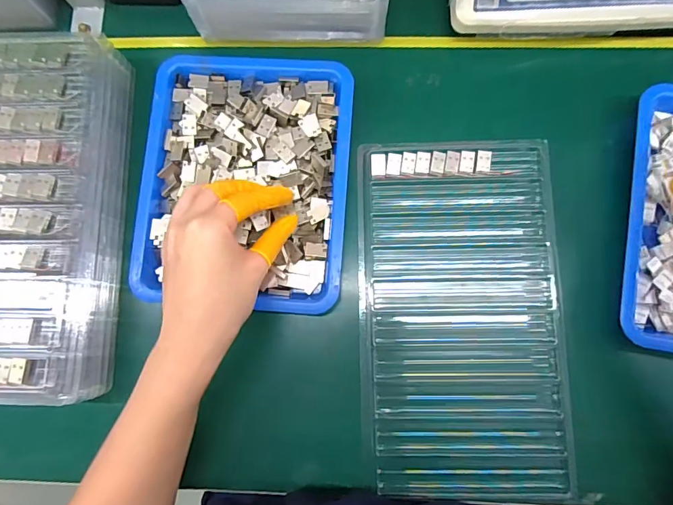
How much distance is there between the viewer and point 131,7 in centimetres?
41.5

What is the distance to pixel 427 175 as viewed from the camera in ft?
1.206

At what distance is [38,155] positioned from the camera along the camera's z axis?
336 millimetres

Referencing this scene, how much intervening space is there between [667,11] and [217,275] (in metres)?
0.418

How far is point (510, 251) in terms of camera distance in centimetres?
36.0

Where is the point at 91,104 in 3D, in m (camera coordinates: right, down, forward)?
(-0.199, -0.121, 0.343)

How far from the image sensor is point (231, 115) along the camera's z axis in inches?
14.31

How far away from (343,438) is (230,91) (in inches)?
12.25

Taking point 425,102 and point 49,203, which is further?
point 425,102

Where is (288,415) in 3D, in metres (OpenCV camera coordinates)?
(-0.040, 0.137, 0.353)

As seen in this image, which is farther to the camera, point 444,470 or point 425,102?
point 425,102

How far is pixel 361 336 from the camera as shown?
0.358 m

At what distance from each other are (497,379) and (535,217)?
14.0cm

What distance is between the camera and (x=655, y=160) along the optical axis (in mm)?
352

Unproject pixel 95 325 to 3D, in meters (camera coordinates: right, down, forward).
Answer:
(-0.193, 0.059, 0.338)

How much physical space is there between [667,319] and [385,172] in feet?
0.848

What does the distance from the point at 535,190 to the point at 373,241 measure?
146mm

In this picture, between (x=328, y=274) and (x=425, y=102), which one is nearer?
(x=328, y=274)

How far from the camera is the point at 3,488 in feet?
3.665

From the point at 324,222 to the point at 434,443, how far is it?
201 millimetres

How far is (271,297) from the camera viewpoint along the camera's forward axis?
0.347 metres
